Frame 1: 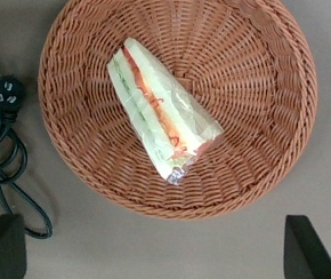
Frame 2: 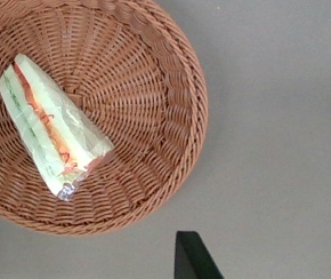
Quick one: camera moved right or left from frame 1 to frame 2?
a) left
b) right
b)
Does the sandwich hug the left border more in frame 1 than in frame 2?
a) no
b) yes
a)
